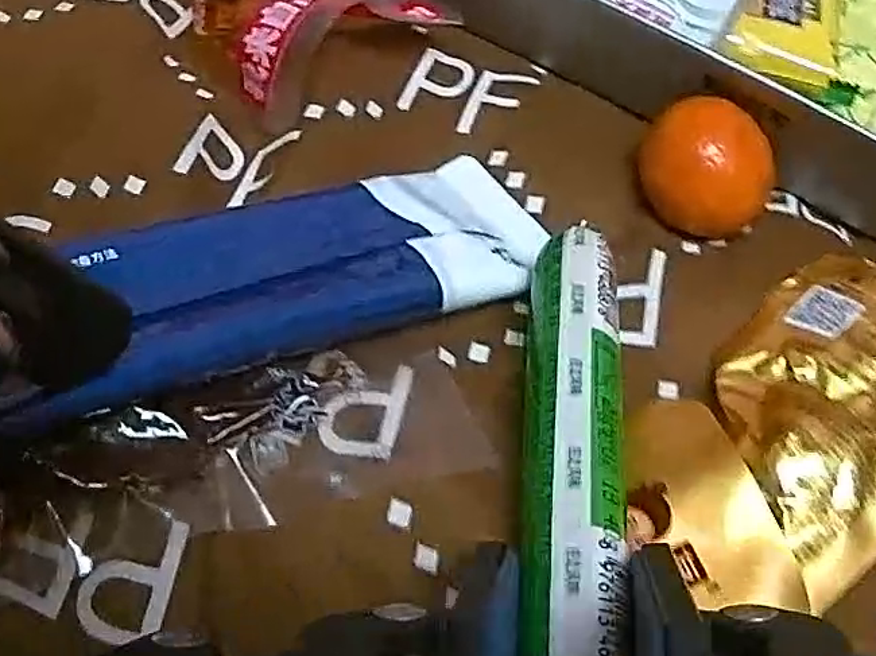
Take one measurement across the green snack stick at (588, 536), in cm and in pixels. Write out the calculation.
Real span ≈ 1.5 cm
Endpoints: (519, 539), (627, 535)
Span in the image = √((627 − 519)² + (539 − 535)²) = 108 px
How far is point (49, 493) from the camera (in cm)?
14.8
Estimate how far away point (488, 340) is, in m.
0.203
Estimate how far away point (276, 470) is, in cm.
16.6
